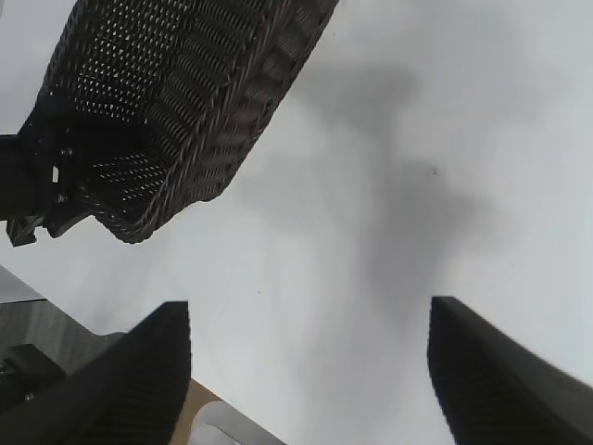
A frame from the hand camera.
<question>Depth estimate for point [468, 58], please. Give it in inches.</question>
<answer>About 13.3 inches.</answer>
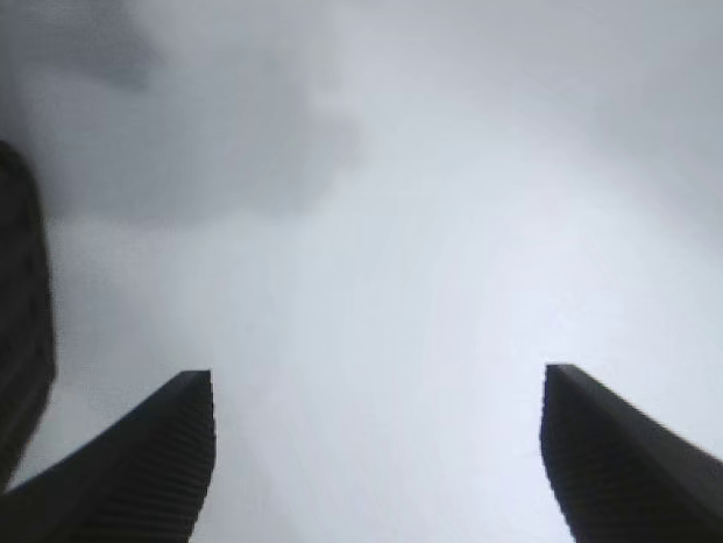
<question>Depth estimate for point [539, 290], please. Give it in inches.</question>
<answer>About 11.7 inches.</answer>
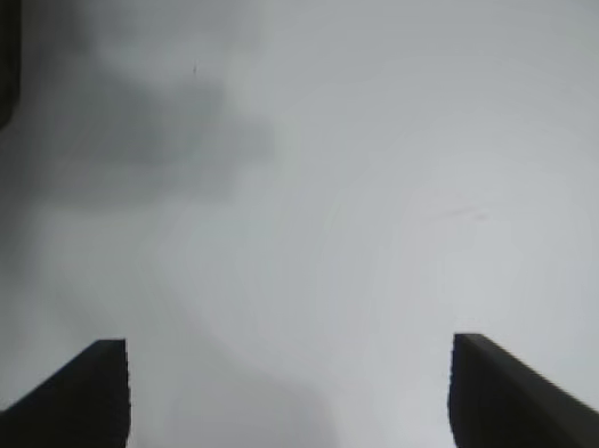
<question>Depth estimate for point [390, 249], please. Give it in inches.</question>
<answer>About 13.3 inches.</answer>
